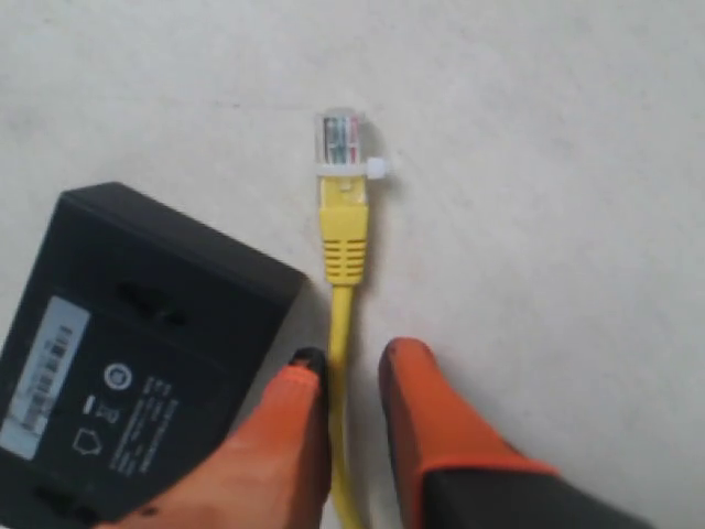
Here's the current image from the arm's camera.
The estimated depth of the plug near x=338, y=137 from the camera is 12 centimeters.
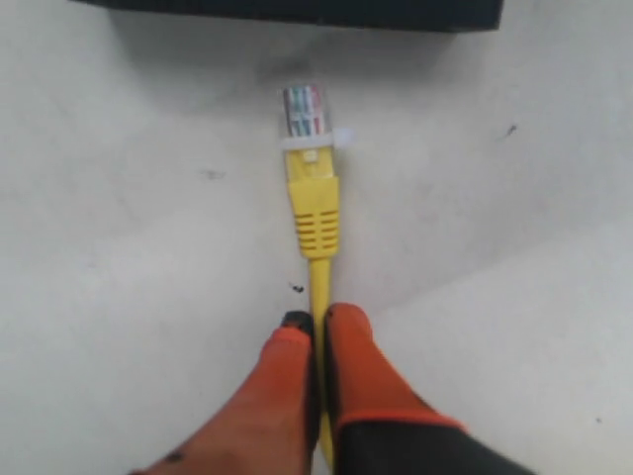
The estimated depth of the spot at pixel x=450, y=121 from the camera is 13 centimeters.
